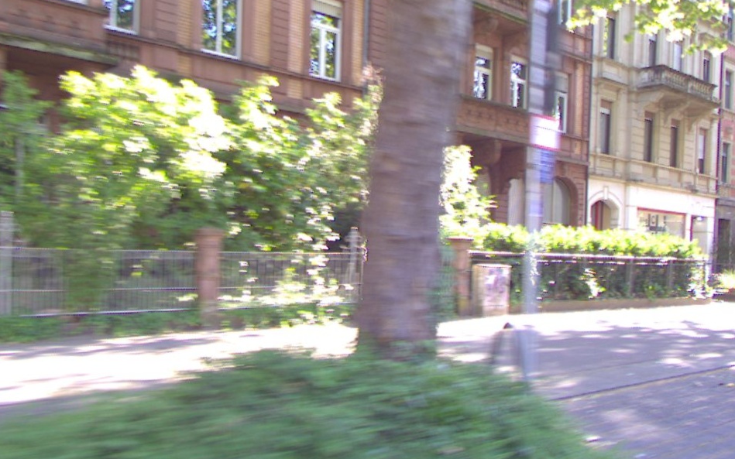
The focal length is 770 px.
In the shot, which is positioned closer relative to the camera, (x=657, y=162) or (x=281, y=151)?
(x=281, y=151)

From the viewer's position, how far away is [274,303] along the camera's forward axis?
39.5 feet

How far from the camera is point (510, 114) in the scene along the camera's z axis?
24403 millimetres

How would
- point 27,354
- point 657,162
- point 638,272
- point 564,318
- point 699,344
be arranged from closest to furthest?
point 27,354 → point 699,344 → point 564,318 → point 638,272 → point 657,162

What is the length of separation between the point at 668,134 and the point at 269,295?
2612 cm

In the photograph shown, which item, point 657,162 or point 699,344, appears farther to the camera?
point 657,162

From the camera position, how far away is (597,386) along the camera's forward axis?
810 cm

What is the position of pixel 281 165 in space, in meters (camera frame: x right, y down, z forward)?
(-1.45, -1.02, 12.80)

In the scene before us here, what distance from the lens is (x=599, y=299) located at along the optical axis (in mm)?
18839

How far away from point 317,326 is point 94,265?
5.48 m

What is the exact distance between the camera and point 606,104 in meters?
31.6

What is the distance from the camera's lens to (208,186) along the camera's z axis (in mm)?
12590

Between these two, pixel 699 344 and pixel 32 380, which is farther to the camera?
pixel 699 344

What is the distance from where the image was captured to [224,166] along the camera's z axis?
1312 cm

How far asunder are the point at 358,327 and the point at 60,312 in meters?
6.18

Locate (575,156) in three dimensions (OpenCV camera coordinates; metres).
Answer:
(7.63, -2.57, 29.26)

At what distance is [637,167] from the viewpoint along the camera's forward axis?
106ft

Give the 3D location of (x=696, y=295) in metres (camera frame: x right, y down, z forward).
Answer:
(9.31, 1.83, 22.58)

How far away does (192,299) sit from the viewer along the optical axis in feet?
36.4

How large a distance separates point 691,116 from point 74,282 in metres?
32.3

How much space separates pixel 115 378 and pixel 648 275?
1730 cm

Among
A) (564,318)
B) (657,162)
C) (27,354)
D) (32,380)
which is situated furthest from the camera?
(657,162)

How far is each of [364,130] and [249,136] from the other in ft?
29.2
